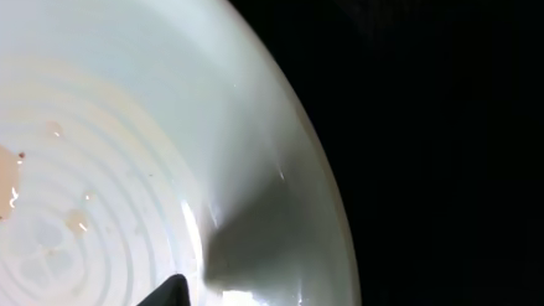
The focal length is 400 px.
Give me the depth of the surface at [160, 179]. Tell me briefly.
10.0cm or so.
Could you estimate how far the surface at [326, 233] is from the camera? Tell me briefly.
The surface at [326, 233] sits about 8.8cm away.
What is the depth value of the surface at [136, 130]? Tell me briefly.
The depth is 9.9cm.
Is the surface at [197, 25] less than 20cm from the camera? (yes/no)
yes
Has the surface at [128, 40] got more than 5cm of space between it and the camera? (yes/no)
yes
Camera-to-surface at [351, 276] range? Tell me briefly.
Roughly 8.8cm.
